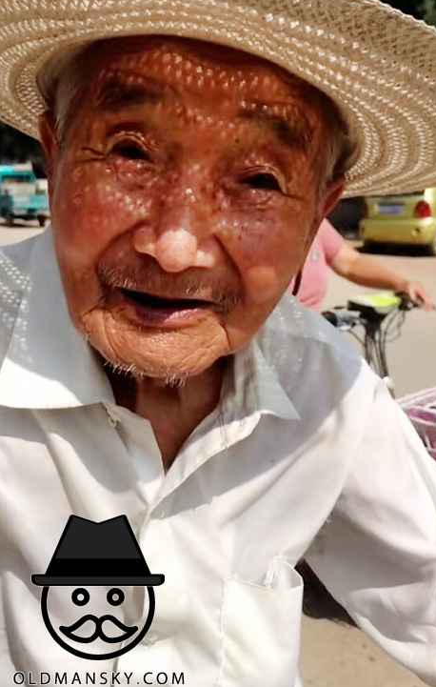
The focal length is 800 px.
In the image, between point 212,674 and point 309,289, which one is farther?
point 309,289

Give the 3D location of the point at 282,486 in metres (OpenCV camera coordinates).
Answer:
(0.10, 0.22, 1.22)

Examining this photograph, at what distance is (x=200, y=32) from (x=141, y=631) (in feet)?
2.60

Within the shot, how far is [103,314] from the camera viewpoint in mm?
1033

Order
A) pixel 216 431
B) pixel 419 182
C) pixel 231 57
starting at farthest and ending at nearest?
1. pixel 419 182
2. pixel 216 431
3. pixel 231 57

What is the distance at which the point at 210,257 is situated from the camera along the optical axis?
1005mm

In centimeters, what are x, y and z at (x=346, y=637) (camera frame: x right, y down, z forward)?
(44, 100, 275)

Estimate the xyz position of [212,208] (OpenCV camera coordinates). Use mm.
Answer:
(-7, -168, 998)

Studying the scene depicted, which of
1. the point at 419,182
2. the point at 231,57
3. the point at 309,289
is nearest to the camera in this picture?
the point at 231,57

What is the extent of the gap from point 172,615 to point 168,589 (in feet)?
0.13

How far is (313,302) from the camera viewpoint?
134 inches

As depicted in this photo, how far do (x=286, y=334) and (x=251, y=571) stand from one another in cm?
38

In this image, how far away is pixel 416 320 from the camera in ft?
23.5

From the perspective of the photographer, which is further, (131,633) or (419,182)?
(419,182)

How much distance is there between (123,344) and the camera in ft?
3.37

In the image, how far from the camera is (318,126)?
42.8 inches

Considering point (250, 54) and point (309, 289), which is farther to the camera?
point (309, 289)

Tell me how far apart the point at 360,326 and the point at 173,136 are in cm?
301

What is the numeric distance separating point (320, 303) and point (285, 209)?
2.49m

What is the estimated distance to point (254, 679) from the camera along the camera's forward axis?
3.84ft

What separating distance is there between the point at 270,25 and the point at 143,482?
62 cm

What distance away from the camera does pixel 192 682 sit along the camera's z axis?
45.0 inches

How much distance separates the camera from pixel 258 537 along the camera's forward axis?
1.22m
